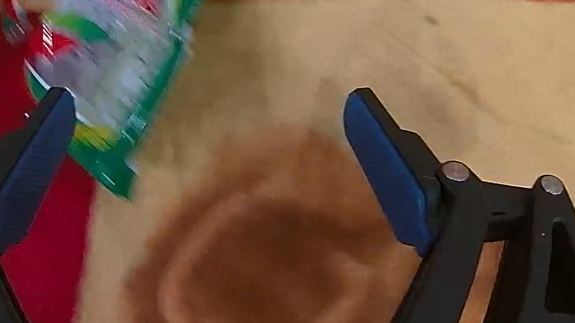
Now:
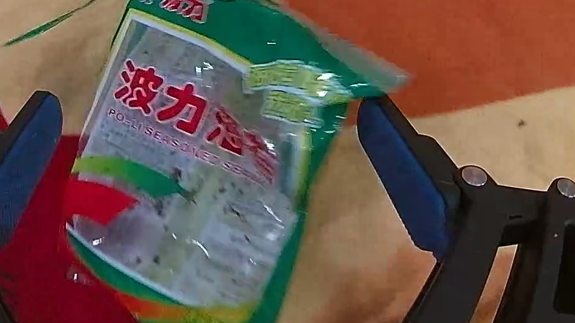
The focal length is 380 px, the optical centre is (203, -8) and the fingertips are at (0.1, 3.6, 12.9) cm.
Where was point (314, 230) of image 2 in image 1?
[204, 87]
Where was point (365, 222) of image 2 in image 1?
[249, 87]
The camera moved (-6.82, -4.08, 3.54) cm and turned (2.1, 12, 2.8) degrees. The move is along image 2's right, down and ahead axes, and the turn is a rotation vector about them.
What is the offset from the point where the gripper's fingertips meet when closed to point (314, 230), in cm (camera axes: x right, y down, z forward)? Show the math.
In image 1: (204, 87)
Lens distortion: too large to triangulate
Depth ≈ 11.3 cm
Right of the camera ≈ 4.0 cm
Down from the camera ≈ 8.6 cm
From the fingertips = (right, down, depth) - fingertips = (4.0, 8.6, 11.3) - (0.1, 3.6, 12.9) = (3.9, 5.0, -1.6) cm
Is that point where the fingertips would close? no
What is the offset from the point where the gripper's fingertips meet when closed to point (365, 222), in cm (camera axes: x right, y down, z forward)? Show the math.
In image 1: (249, 87)
Lens distortion: too large to triangulate
Depth ≈ 11.0 cm
Right of the camera ≈ 5.9 cm
Down from the camera ≈ 8.4 cm
From the fingertips = (right, down, depth) - fingertips = (5.9, 8.4, 11.0) - (0.1, 3.6, 12.9) = (5.8, 4.8, -1.9) cm
Is that point where the fingertips would close? no
